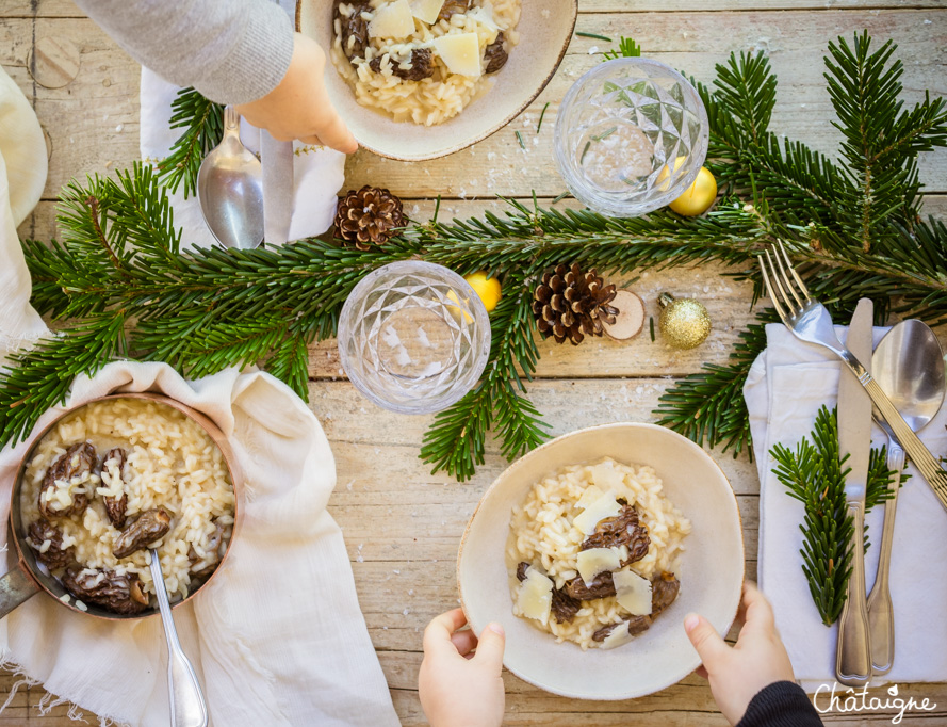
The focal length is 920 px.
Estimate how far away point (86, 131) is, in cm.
56.2
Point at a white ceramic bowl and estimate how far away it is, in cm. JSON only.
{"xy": [694, 572], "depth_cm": 54.1}
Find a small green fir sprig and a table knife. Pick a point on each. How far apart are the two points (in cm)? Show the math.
Small green fir sprig: at (828, 509), depth ≈ 51.5 cm
Table knife: at (854, 503), depth ≈ 52.0 cm
Gap in the image plane ≈ 1.7 cm
Depth gap = 52.0 - 51.5 = 0.5 cm
Total distance = √(gap in the image plane² + depth gap²) = √(1.7² + 0.5²) = 1.8 cm
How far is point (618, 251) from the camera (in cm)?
53.0
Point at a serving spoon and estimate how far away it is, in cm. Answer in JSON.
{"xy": [916, 406], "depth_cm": 52.9}
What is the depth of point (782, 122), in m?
0.559
